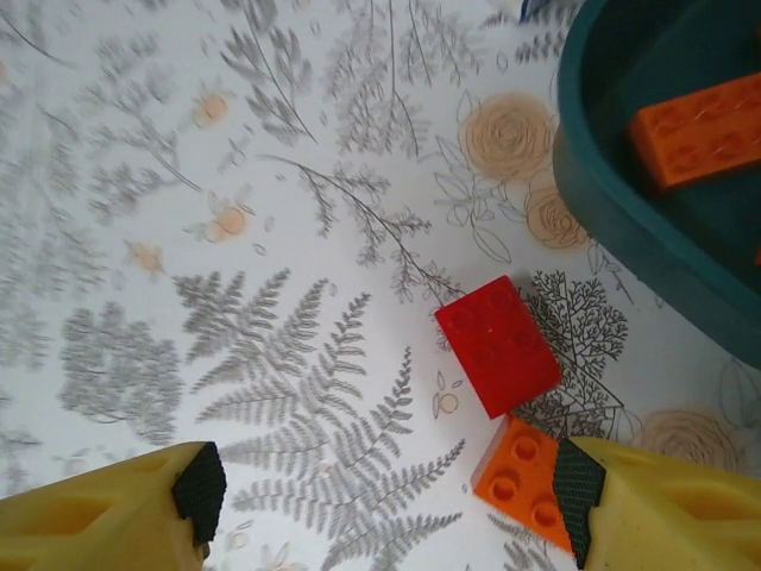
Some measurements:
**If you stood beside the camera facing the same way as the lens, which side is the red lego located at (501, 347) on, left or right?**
Right

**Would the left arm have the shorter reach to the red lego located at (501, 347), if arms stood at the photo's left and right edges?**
No

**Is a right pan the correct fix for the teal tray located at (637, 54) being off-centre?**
Yes

